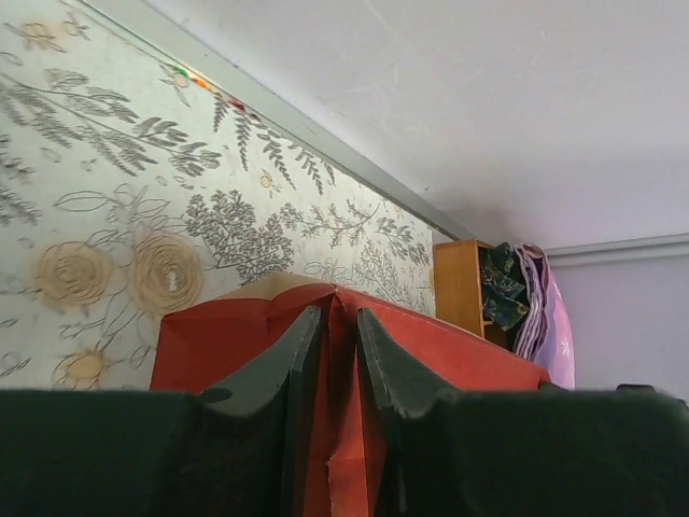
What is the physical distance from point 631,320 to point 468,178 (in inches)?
17.31

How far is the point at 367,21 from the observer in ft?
0.765

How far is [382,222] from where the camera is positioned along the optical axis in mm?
377

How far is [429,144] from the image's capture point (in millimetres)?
371

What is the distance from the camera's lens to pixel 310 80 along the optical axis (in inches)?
11.32

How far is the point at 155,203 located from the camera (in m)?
0.200

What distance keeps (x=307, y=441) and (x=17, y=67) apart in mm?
176

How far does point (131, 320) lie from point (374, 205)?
0.757 ft

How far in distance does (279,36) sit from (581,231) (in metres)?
0.544

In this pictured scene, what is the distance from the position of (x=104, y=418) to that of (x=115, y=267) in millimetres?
170

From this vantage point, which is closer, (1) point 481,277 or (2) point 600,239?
(1) point 481,277

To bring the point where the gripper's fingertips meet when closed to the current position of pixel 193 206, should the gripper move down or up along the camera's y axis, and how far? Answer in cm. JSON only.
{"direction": "up", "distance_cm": 4.5}

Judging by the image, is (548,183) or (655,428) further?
(548,183)

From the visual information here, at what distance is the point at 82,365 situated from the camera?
166 millimetres

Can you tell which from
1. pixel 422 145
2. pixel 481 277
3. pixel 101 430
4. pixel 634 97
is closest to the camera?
pixel 101 430

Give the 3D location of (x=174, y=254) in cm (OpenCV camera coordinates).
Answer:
(-8.4, -0.2, 20.5)

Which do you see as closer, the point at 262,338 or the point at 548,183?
the point at 262,338

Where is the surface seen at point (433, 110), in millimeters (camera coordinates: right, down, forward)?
(66, -112, 318)

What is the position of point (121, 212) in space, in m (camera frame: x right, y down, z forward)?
(-0.100, -0.020, 0.186)

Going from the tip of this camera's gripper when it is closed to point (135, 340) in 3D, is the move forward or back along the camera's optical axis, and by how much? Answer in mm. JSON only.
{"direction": "forward", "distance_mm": 35}

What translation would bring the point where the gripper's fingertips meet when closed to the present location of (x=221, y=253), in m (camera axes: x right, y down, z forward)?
(-0.064, -0.021, 0.079)

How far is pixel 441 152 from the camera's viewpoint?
15.14 inches

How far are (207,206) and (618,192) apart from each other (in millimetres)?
454

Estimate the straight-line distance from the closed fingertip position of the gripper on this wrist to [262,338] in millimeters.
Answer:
33

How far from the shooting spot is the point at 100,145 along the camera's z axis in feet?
0.598

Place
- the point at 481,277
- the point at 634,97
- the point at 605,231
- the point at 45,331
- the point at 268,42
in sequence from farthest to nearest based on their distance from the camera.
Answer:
the point at 605,231 > the point at 481,277 > the point at 634,97 > the point at 268,42 > the point at 45,331

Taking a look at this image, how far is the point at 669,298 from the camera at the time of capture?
2.095 feet
